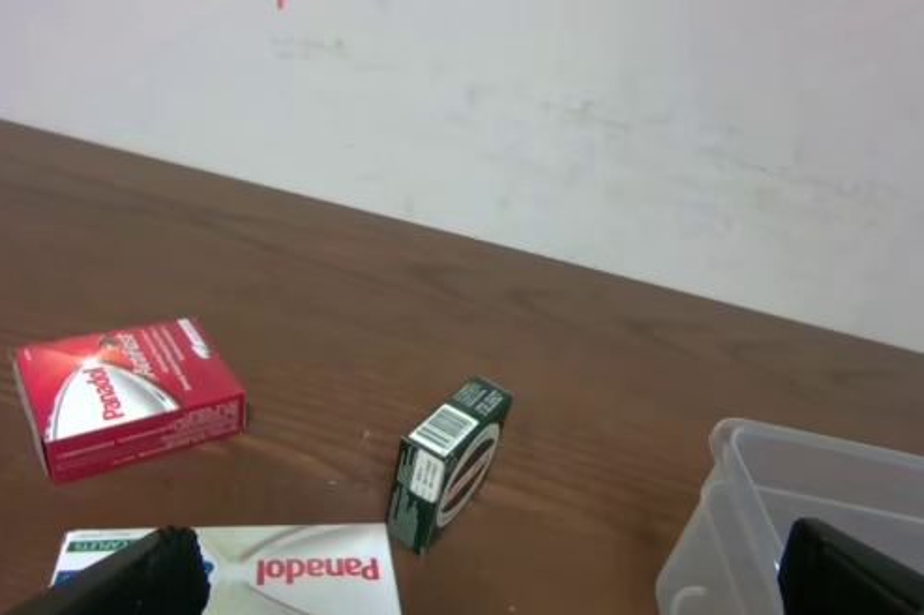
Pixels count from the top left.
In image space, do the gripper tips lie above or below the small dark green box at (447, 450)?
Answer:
below
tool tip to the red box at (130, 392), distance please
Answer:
~25.5 centimeters
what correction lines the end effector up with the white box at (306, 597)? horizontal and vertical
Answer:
6.4 centimeters to the left and 11.6 centimeters down
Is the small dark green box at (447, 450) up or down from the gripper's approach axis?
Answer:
down
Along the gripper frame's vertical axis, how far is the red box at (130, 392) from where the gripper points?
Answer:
7.8 centimeters down
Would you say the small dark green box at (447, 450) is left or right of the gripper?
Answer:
left
